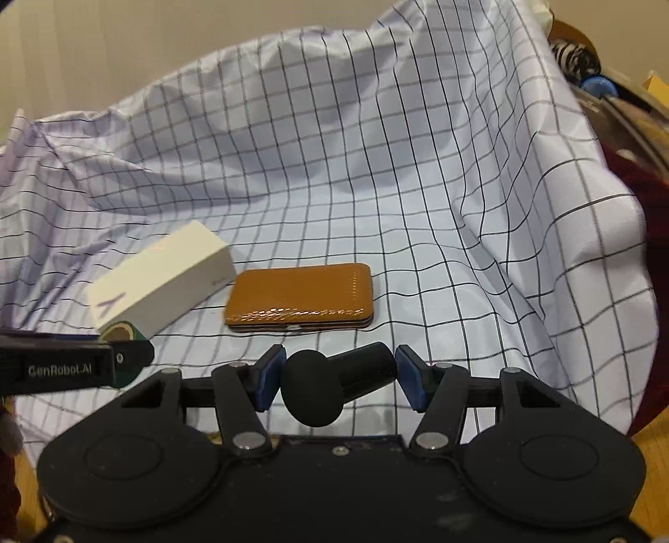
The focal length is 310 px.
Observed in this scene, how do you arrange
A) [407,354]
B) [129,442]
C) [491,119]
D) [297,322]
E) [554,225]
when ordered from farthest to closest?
[491,119]
[297,322]
[554,225]
[407,354]
[129,442]

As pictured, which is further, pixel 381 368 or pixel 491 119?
pixel 491 119

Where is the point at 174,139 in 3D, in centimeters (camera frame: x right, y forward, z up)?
(-27.8, 42.5, 22.3)

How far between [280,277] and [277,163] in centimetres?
22.8

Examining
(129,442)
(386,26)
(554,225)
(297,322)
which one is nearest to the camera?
(129,442)

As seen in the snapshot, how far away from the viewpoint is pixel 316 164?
1.547ft

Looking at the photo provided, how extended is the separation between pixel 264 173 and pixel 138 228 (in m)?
0.259

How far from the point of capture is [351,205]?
18.09 inches

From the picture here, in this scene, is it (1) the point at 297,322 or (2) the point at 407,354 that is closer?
(2) the point at 407,354

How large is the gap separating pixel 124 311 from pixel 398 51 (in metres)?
0.486

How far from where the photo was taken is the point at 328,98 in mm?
414

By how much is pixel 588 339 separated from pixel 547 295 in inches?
2.76

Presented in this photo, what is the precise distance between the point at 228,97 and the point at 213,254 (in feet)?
0.862

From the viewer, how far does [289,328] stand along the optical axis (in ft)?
0.953

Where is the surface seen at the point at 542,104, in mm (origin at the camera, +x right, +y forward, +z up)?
(182, 211, 156)

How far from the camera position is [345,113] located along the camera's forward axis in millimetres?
430

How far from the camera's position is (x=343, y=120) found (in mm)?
436

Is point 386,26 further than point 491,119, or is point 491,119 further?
point 386,26

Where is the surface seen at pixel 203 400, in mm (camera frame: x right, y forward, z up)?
(-43, 83, -38)

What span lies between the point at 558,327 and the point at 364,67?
0.413 m

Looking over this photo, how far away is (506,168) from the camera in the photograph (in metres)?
0.297

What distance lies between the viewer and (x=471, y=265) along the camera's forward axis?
338 mm

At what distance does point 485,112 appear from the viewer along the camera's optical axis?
0.346 metres
